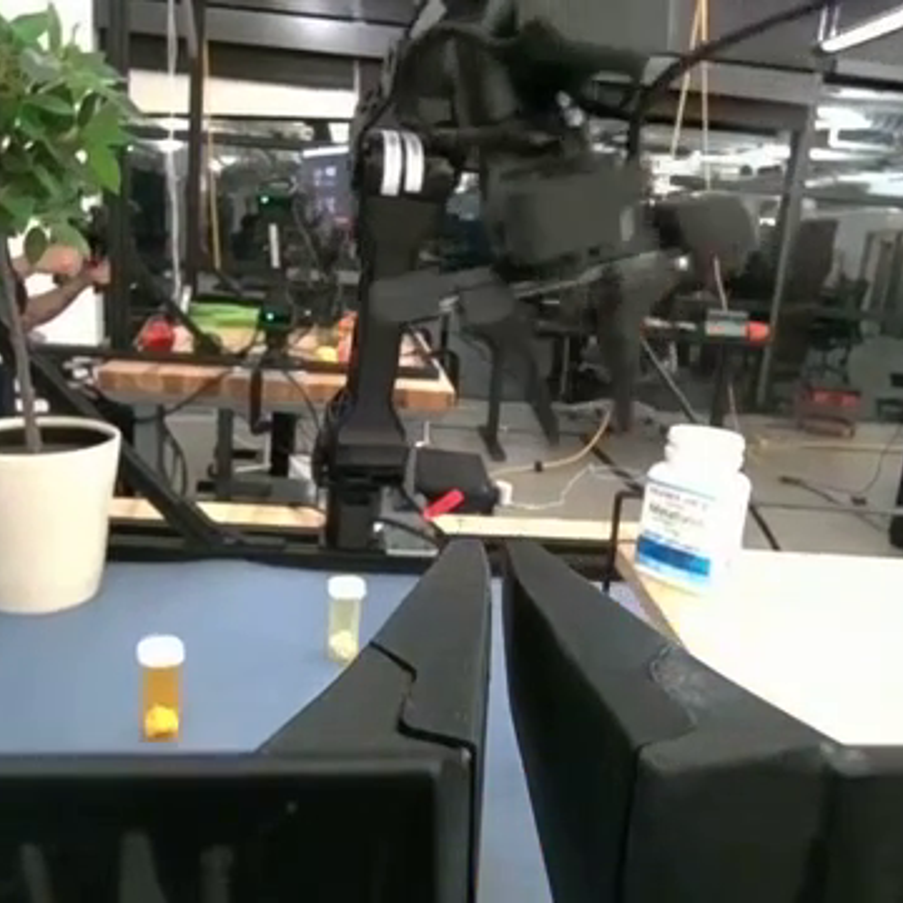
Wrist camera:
If a card slides sideways across the lens and the white cap at (164, 650) is still visible after the white bottle at (698, 487) is hidden, which side did the card come from, right or left? right
If the white cap at (164, 650) is towed to the right on screen, is it being pulled toward the white bottle at (698, 487)? yes
